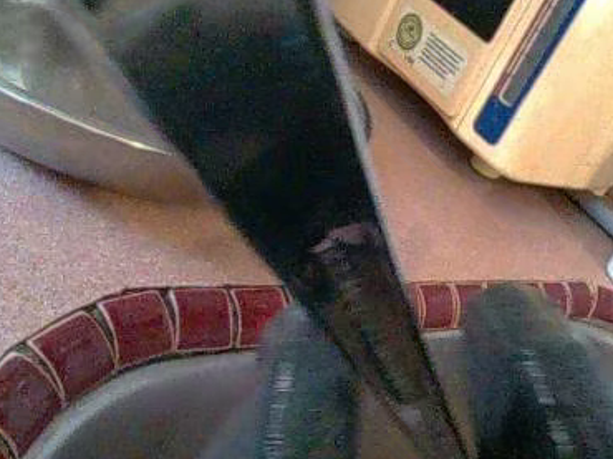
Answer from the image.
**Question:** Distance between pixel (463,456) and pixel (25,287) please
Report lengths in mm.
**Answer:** 128

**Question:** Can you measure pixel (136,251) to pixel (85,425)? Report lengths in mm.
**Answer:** 56

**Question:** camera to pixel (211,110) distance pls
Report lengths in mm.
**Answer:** 52

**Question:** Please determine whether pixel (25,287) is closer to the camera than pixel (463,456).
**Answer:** No.

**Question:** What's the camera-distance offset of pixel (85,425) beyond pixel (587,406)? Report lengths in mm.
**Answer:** 96

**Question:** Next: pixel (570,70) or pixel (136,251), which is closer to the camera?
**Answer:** pixel (136,251)

